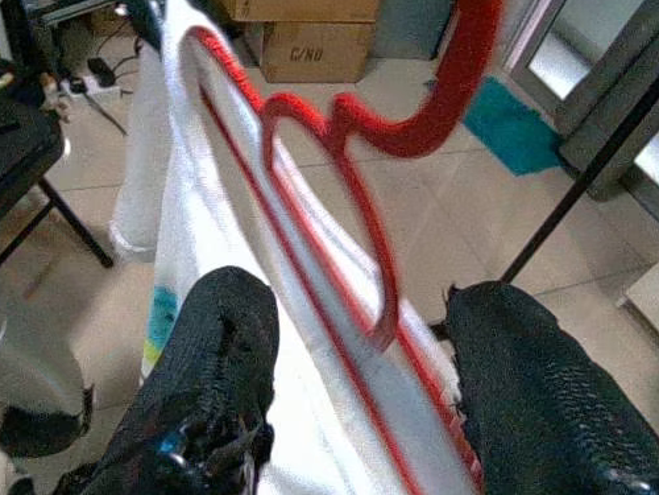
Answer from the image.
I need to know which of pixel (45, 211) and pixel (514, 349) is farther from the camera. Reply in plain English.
My answer is pixel (45, 211).
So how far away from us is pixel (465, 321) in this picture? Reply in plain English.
Approximately 0.090 m.
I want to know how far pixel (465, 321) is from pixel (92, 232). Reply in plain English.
Around 1.154 m, point to point.
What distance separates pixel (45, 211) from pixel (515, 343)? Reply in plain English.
That's roughly 1.015 m.
